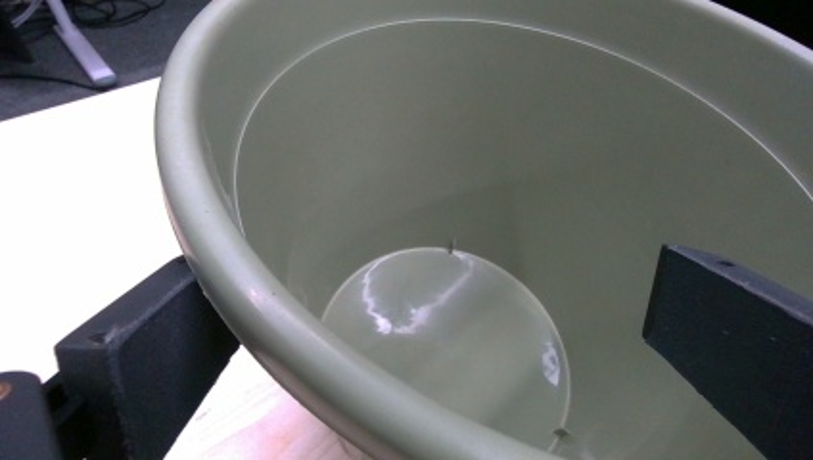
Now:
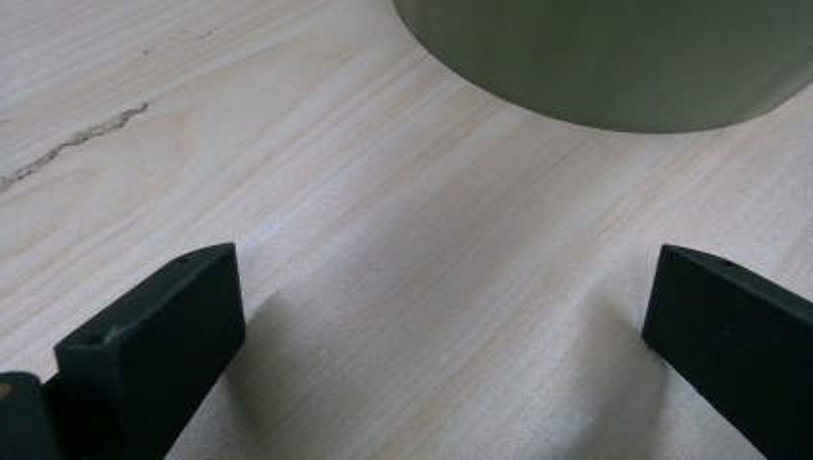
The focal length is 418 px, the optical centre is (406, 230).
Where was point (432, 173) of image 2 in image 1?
out of view
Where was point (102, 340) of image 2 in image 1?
on the gripper
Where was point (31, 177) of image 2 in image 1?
out of view
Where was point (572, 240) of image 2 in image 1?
out of view
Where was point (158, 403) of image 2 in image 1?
on the gripper
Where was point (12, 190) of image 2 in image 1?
out of view
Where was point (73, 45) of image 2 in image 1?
hidden
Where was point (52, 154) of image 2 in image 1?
out of view
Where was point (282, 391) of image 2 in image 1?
out of view
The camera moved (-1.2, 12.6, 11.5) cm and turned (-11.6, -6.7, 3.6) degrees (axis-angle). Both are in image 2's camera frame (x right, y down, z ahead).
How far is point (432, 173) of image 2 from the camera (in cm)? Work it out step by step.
Same point in image 1: out of view, so can't triangulate
Depth by eye ≈ 11.6 cm
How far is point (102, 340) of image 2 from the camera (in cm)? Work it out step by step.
Same point in image 1: it moves with the camera, so can't triangulate
Depth by eye ≈ 5.3 cm
